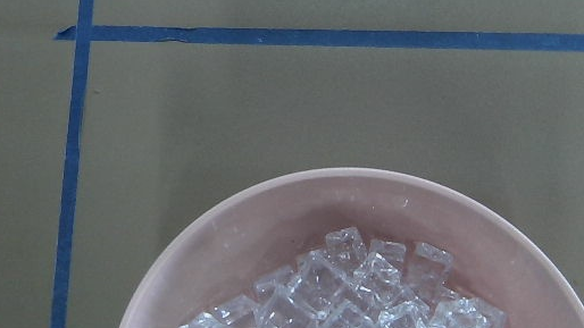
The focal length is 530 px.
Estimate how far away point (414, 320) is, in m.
0.255
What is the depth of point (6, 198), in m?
0.335
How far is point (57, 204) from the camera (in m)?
0.332
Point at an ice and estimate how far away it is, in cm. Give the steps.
Location: (345, 245)
Edge pixels: (341, 230), (351, 271)
Apparent size = √((351 − 341)² + (271 − 230)²) = 42 px
Physical size ≈ 2.3 cm
Distance = focal length × physical size ÷ apparent size = 530 × 2.3 ÷ 42 = 29.0 cm
